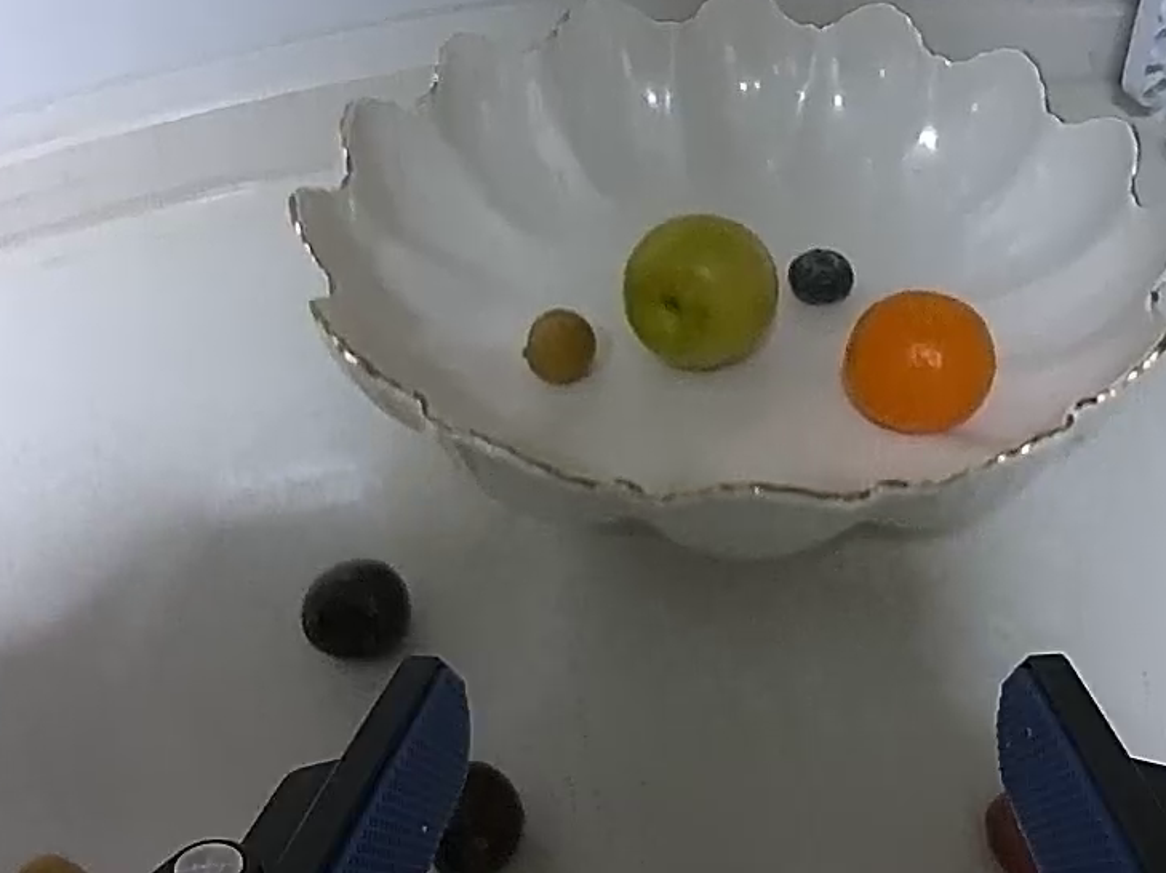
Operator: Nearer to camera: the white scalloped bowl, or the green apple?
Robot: The green apple
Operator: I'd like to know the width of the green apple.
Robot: 48 mm
